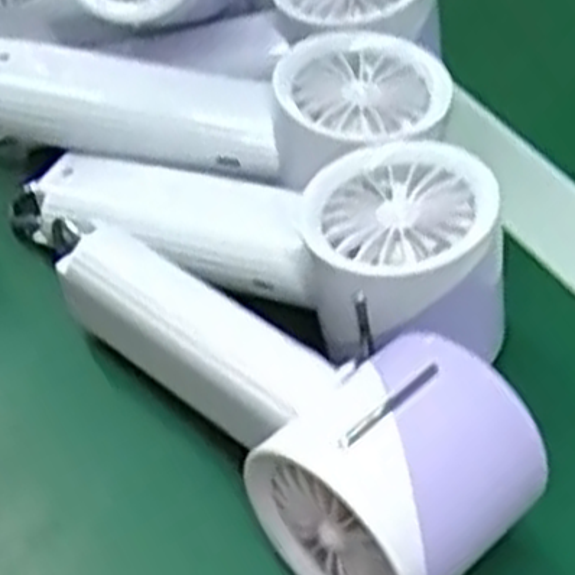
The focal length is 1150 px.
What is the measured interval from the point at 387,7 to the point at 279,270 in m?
0.116

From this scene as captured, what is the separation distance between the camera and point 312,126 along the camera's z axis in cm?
39.5

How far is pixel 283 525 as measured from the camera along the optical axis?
1.067 feet

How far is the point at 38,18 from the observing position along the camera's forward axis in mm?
493

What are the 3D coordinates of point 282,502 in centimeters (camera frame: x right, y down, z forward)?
(-0.1, 6.1, 32.1)

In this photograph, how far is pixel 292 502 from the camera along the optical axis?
1.036 feet

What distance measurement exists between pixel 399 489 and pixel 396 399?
2.5cm

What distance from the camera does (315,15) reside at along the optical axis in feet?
1.466

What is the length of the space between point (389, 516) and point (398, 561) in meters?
0.013

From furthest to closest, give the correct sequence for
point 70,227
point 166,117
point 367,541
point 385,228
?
point 166,117 → point 70,227 → point 385,228 → point 367,541

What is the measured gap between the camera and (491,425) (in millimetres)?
305

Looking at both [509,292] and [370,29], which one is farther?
[370,29]

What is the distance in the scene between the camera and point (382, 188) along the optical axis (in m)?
0.375

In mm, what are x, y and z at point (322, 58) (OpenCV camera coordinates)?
(13, -81, 419)

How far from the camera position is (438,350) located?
0.311 meters

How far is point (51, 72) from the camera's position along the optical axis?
1.476ft

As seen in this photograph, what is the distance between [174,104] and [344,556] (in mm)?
226

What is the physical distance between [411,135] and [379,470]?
141 millimetres

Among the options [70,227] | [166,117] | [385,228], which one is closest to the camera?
[385,228]

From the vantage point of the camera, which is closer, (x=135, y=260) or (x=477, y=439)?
(x=477, y=439)

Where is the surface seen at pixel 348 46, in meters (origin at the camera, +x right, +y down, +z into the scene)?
(0.022, -0.086, 0.419)

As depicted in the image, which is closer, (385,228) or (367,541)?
(367,541)

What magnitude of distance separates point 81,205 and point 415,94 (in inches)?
5.07
